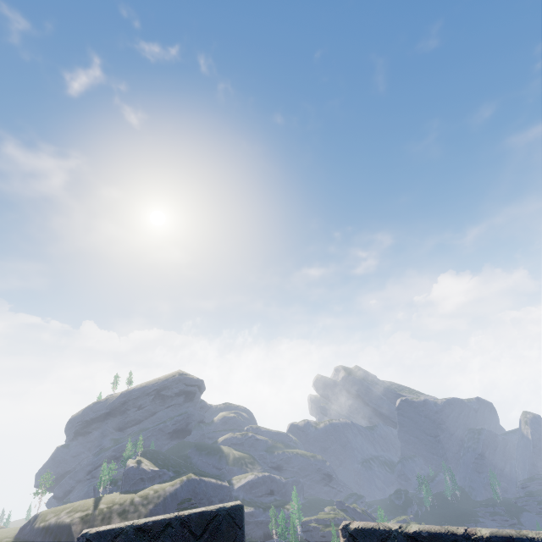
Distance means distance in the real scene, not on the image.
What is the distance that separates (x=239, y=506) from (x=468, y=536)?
187 centimetres

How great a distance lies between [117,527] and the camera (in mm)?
2264

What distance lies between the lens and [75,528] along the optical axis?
76.4 metres

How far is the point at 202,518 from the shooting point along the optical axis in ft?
7.96

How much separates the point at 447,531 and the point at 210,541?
1.93 m

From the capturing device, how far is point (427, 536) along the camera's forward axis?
162cm

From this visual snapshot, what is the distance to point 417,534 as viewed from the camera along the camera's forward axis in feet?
5.41

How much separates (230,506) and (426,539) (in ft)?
5.58

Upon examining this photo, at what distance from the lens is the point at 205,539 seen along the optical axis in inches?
93.1

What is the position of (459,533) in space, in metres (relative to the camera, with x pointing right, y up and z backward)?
(1.10, -1.53, -1.58)

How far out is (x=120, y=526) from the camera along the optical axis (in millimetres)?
2273

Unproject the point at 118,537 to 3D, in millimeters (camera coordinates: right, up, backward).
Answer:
(-1247, -2184, -2223)

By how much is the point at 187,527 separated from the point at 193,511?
111 millimetres

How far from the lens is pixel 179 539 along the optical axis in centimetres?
232

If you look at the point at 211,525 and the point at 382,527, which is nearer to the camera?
the point at 382,527

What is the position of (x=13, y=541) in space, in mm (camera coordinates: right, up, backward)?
(-75233, -78939, -79062)

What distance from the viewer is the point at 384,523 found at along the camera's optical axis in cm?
176

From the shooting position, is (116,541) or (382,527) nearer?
(382,527)

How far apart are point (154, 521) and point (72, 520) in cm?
11754

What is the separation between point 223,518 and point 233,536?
0.16 meters
